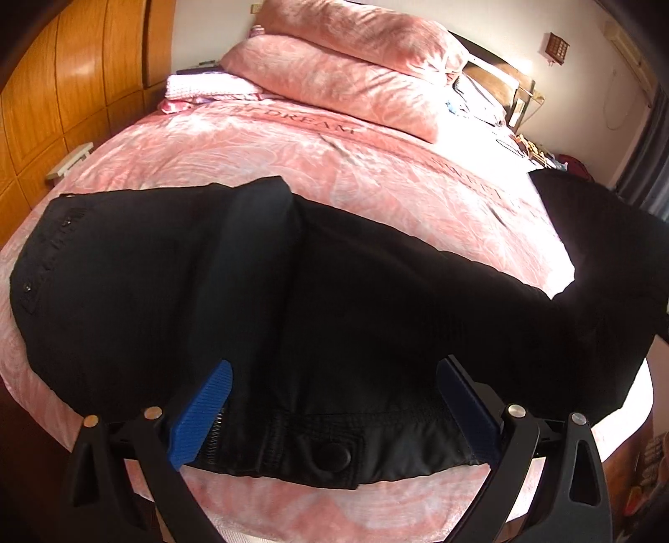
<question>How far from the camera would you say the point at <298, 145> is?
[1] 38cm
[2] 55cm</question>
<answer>1</answer>
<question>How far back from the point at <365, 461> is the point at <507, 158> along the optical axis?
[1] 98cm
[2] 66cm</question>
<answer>2</answer>
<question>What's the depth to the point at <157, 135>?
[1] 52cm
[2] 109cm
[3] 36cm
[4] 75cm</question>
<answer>3</answer>
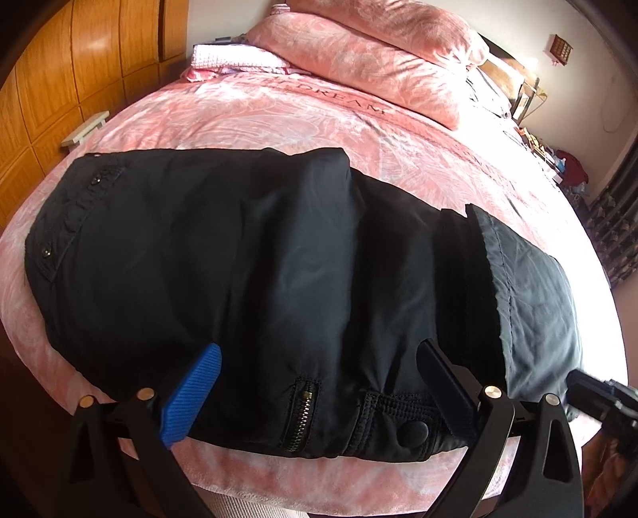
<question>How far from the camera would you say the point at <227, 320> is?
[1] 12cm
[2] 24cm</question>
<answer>1</answer>
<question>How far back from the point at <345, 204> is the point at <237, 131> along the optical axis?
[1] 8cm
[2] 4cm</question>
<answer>1</answer>
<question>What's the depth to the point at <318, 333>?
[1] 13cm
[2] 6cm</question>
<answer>1</answer>
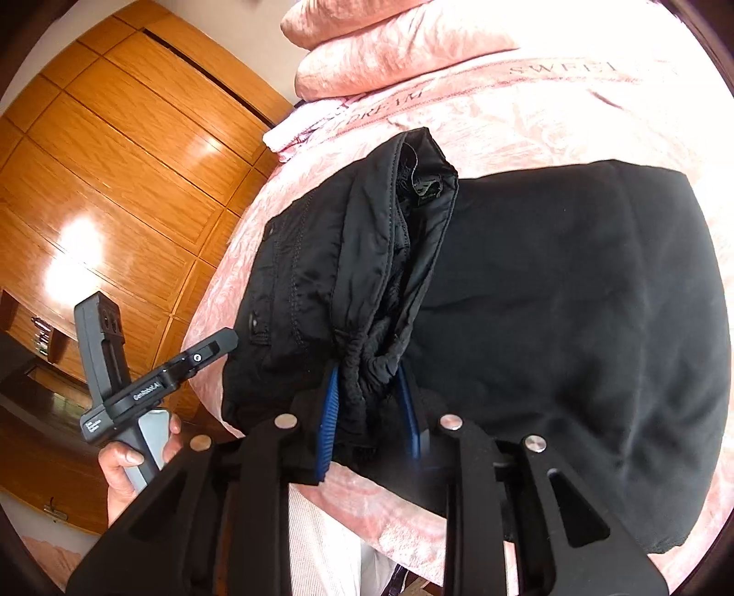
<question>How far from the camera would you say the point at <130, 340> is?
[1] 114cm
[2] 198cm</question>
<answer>1</answer>
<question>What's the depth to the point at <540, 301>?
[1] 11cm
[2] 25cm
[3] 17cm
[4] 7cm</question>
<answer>1</answer>
